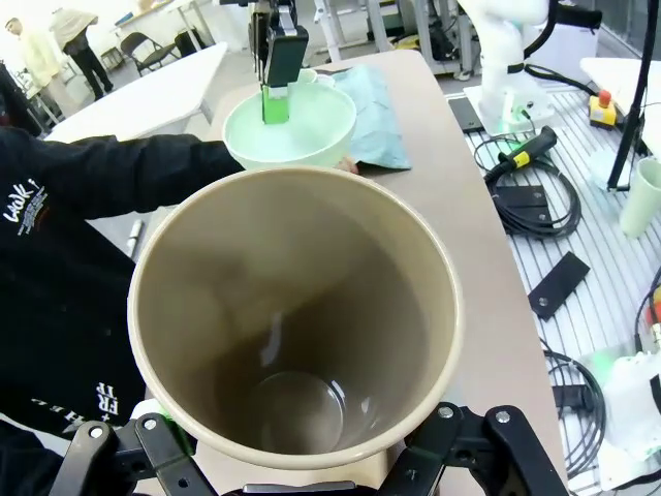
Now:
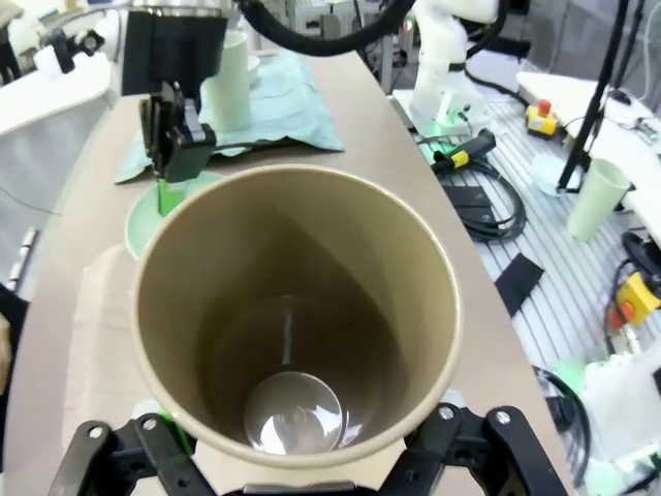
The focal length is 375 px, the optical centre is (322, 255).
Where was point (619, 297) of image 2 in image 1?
[655, 297]
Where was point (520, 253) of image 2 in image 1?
[570, 251]
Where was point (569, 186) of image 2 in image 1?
[619, 185]
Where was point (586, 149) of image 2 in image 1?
[643, 141]
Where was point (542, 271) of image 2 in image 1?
[589, 268]
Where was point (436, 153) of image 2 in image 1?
[500, 154]
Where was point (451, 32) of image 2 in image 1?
[507, 35]
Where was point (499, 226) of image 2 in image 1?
[554, 225]
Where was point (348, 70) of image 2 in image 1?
[416, 80]
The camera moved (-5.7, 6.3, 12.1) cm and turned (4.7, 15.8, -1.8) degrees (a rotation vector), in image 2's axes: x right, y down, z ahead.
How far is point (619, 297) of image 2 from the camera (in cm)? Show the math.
In image 1: (655, 297)
Lens distortion: too large to triangulate
Estimated depth ≈ 49.8 cm
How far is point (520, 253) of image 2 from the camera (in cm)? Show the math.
In image 1: (570, 251)
Lens distortion: too large to triangulate
Estimated depth ≈ 59.9 cm
